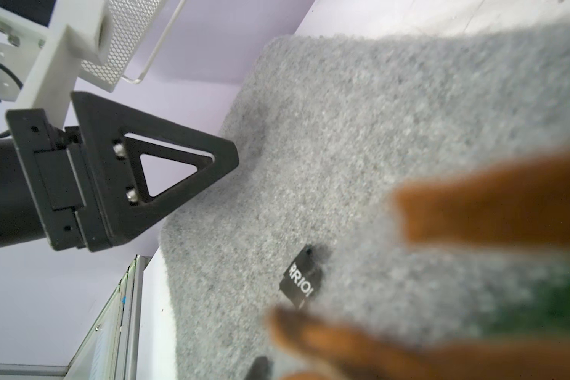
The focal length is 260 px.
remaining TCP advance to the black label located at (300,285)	41 mm
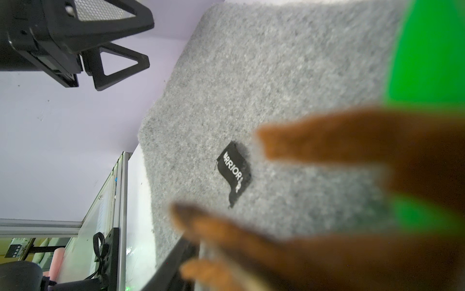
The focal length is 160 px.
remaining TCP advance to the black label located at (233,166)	31 mm
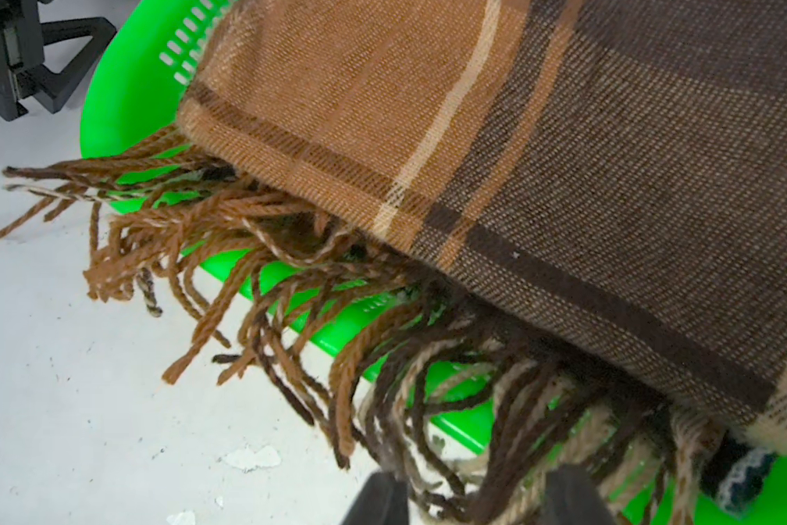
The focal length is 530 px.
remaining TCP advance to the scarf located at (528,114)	136 mm
